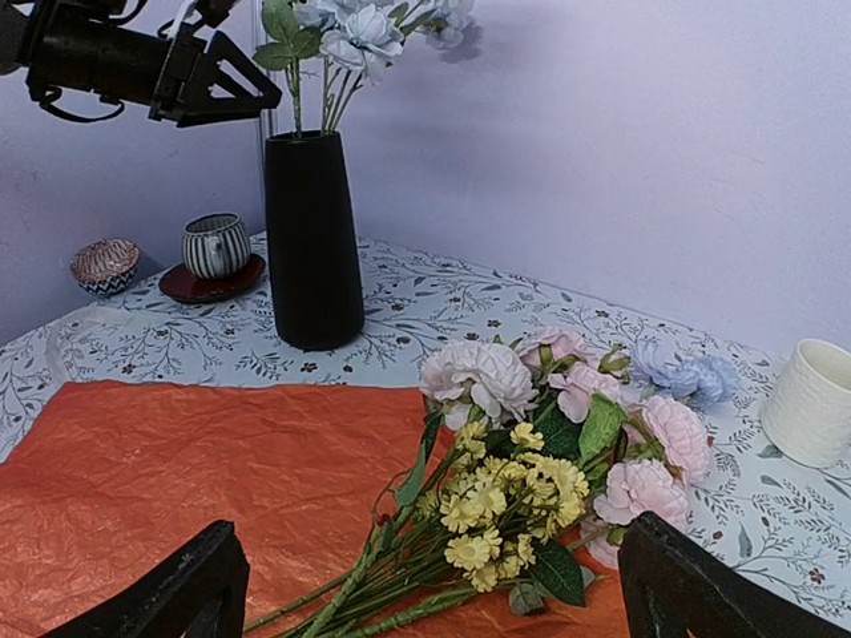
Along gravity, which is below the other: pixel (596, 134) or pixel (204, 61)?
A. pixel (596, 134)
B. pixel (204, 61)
A
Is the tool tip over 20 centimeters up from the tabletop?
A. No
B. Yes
A
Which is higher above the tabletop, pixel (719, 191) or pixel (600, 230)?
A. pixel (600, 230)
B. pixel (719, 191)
B
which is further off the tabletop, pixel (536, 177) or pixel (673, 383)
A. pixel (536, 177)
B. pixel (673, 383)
A
